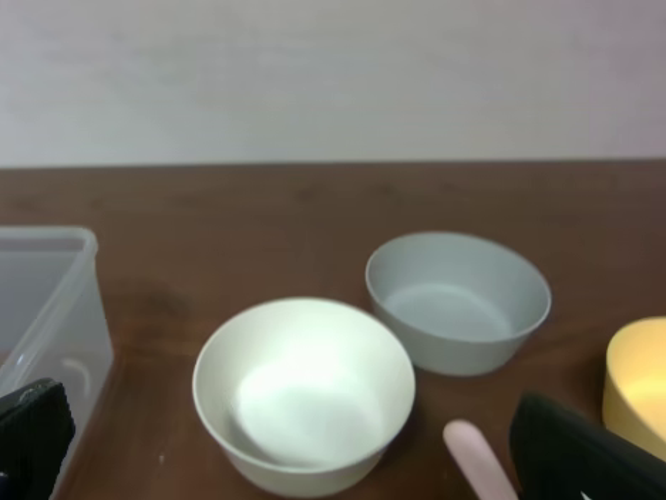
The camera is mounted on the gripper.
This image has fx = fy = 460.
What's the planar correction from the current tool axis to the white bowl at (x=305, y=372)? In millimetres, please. 13 mm to the right and 127 mm down.
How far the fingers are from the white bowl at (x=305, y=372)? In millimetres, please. 217 mm.
